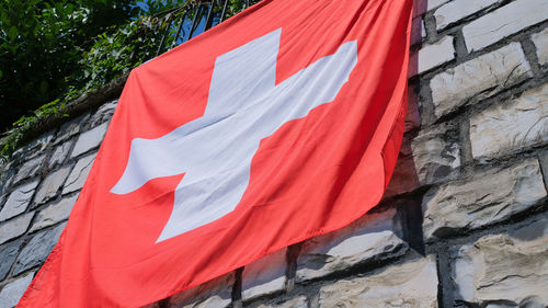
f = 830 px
Camera distance of the stone block located at (352,246)?
(1) 2.85 metres
(2) 0.95 metres
(3) 1.64 metres
-> (1) 2.85 metres
Camera distance of the spot at pixel (375,147)?
(1) 1.77 metres
(2) 2.90 metres
(3) 4.76 metres
-> (2) 2.90 metres
Camera distance of the spot at pixel (123,132)?
(1) 4.01 metres
(2) 7.39 metres
-> (1) 4.01 metres
Camera distance of the spot at pixel (242,82)?
(1) 5.89 metres
(2) 3.62 metres
(3) 2.23 metres
-> (2) 3.62 metres
Camera distance of the spot at pixel (528,139)?
(1) 1.18 metres
(2) 2.74 metres
(3) 1.80 metres
(4) 0.77 metres
-> (2) 2.74 metres
